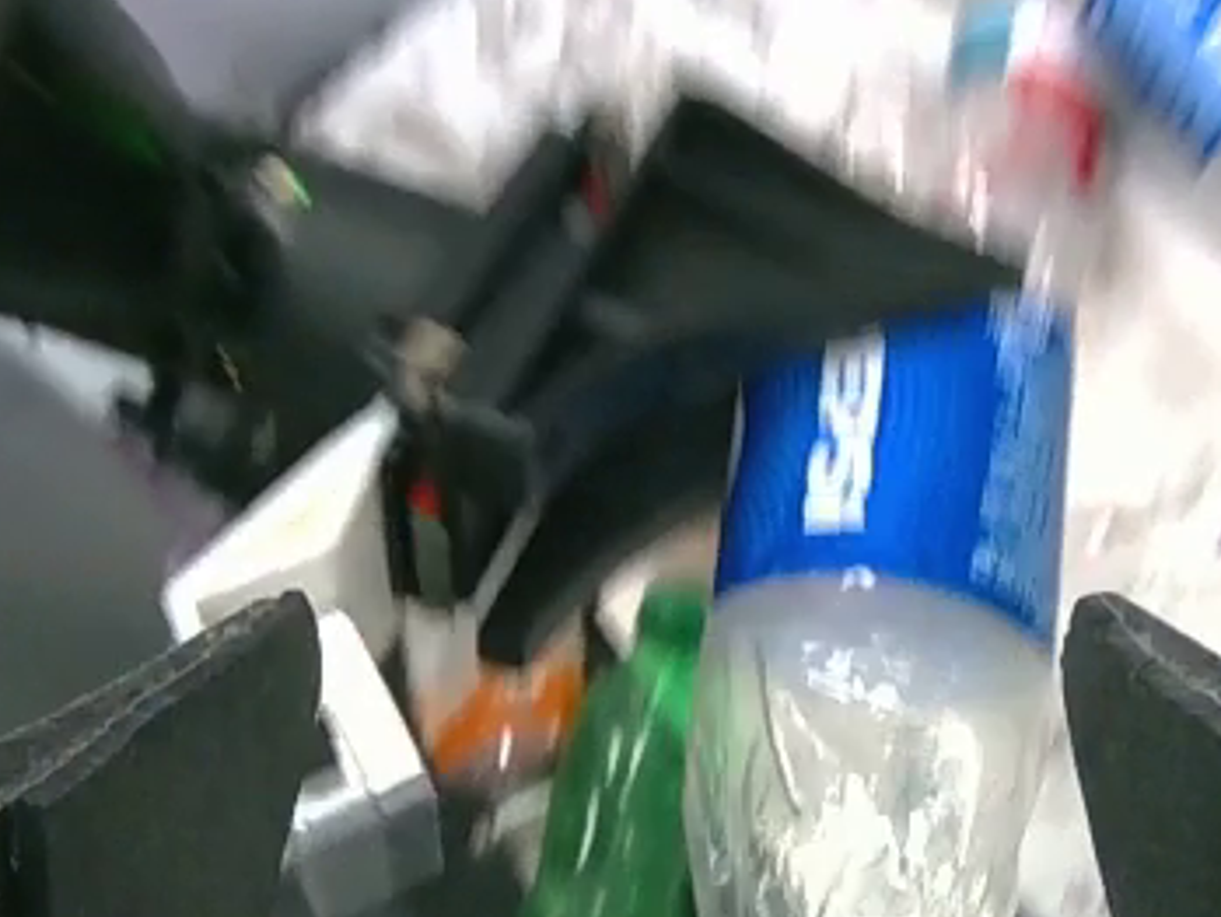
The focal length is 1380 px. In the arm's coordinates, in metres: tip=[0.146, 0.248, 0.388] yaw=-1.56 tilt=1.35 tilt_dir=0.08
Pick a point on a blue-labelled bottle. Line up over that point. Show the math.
Blue-labelled bottle: pixel (879, 698)
Spot straight below the gripper: (885, 794)
Offset right in the picture ≈ 0.000 m
Offset up in the picture ≈ 0.016 m
Picture right, in the arm's axes = (cos(yaw), sin(yaw)) = (cos(-1.56), sin(-1.56)) = (0.011, -1.000)
Picture up, in the arm's axes = (-sin(yaw), cos(yaw)) = (1.000, 0.011)
Move = offset right × picture right + offset up × picture up = 0.000 × (0.011, -1.000) + 0.016 × (1.000, 0.011) = (0.016, 0.000) m
Target = tip + move = (0.146, 0.248) + (0.016, 0.000) = (0.162, 0.248) m
Distance to move = √(0.016² + 0.000²) = 0.016 m
Lined up before moving (within 0.02 m)? 0.016 < 0.02, so yes
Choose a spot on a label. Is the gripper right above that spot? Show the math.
Label: pixel (904, 453)
Spot straight below the gripper: (885, 794)
Offset right in the picture ≈ 0.007 m
Offset up in the picture ≈ 0.062 m
Picture right, in the arm's axes = (cos(yaw), sin(yaw)) = (cos(-1.56), sin(-1.56)) = (0.011, -1.000)
Picture up, in the arm's axes = (-sin(yaw), cos(yaw)) = (1.000, 0.011)
Move = offset right × picture right + offset up × picture up = 0.007 × (0.011, -1.000) + 0.062 × (1.000, 0.011) = (0.062, -0.006) m
Target = tip + move = (0.146, 0.248) + (0.062, -0.006) = (0.208, 0.242) m
Distance to move = √(0.062² + (-0.006)²) = 0.062 m
Lined up (within 0.02 m)? 0.062 ≥ 0.02, so no
